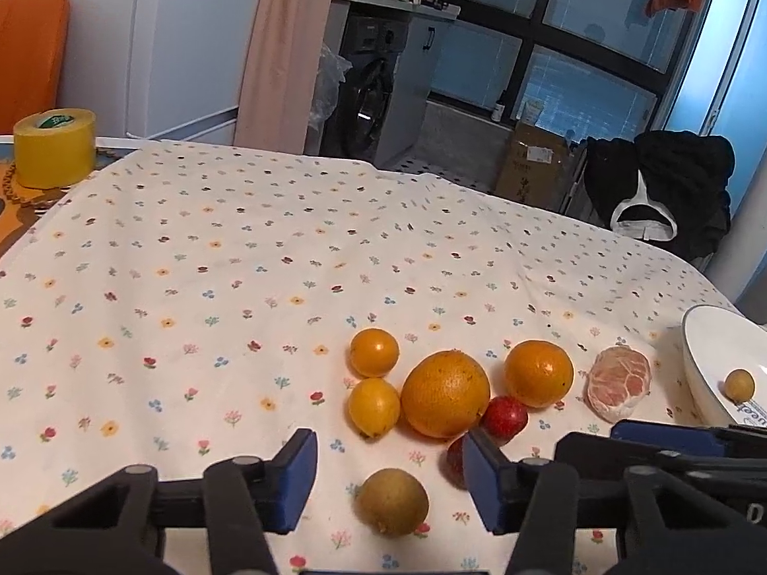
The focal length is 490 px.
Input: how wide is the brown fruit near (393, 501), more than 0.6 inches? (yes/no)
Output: yes
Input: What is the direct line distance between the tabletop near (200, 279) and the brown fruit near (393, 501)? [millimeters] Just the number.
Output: 184
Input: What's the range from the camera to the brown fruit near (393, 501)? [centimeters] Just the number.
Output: 18.0
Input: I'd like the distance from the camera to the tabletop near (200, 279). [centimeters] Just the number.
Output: 28.4
